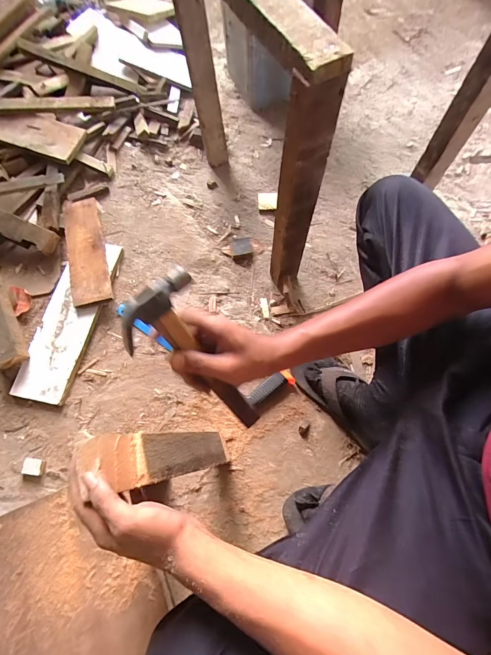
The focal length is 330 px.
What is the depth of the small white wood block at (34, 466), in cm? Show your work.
Edge pixels: (21, 467), (44, 467)
Actual size: about 4.6 cm
Apparent size = 44 - 21 = 23 px
Depth = focal length * actual size / apparent size = 330 * 4.6 / 23 = 66.0 cm
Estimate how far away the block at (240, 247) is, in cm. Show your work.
Edge pixels: (229, 248), (252, 245)
Actual size: about 6.3 cm
Apparent size = sqrt((252 - 229)^2 + (248 - 245)^2) = 23 px
Depth = focal length * actual size / apparent size = 330 * 6.3 / 23 = 90.4 cm
